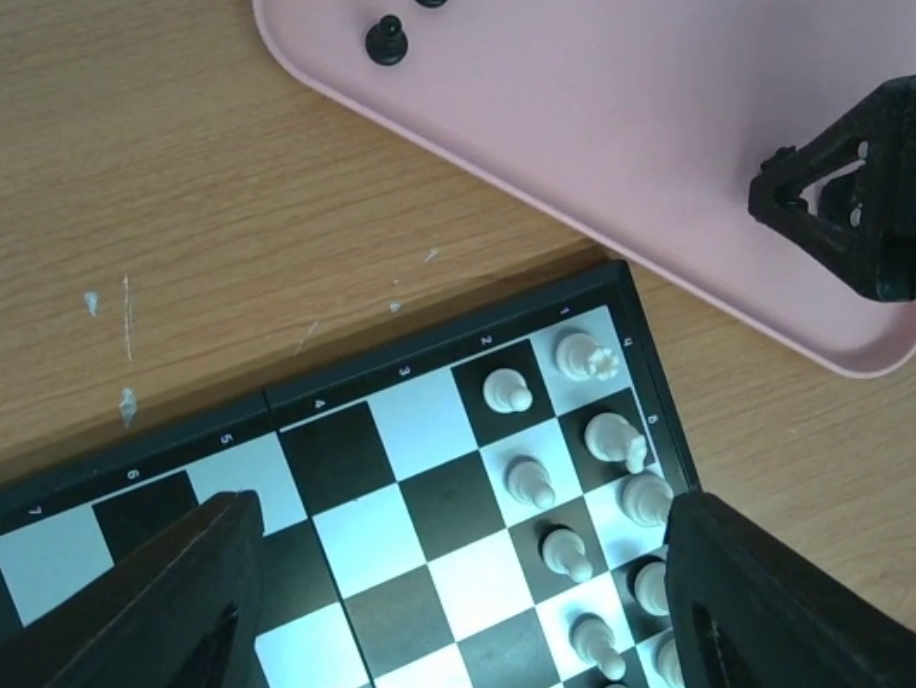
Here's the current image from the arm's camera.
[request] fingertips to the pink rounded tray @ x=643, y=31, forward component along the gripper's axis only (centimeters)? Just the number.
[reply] 22.3
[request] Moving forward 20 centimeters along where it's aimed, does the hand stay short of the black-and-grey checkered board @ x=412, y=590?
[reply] no
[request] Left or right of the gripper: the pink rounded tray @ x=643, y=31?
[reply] right
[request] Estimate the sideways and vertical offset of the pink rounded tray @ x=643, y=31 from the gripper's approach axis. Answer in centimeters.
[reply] 7.2 to the right, 5.2 up
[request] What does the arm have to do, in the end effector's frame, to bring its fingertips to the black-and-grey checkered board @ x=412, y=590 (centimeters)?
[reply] 1.9 to the left, 12.8 down, 10.2 forward
